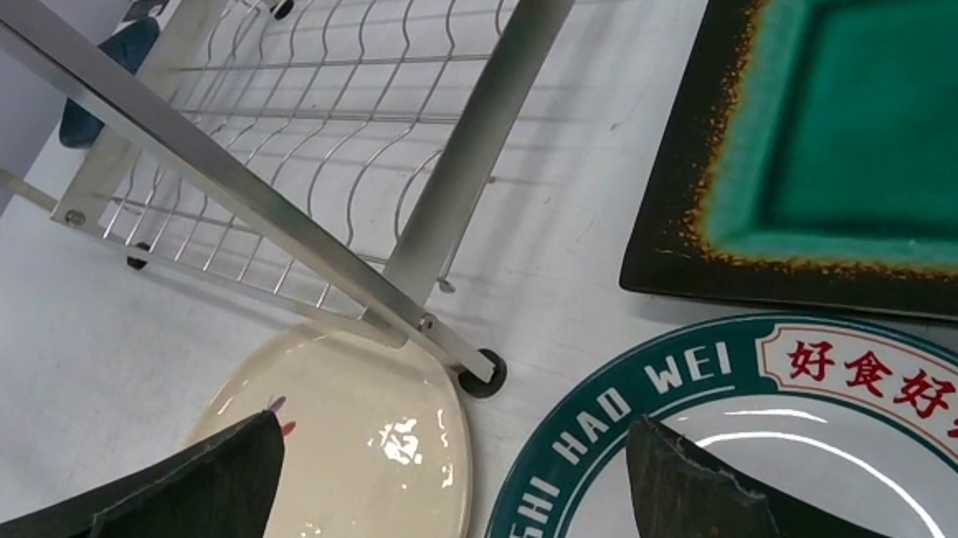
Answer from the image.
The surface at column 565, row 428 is two centimetres above the work surface.
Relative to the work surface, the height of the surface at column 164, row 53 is seven centimetres.
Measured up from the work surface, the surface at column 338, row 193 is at zero centimetres.
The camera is twenty-five centimetres above the work surface.
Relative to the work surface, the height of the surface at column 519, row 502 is two centimetres.
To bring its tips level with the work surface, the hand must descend thirteen centimetres.
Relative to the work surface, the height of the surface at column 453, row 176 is seven centimetres.
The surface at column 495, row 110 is six centimetres above the work surface.
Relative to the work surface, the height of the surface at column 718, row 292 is two centimetres.
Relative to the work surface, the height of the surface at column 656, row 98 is zero centimetres.
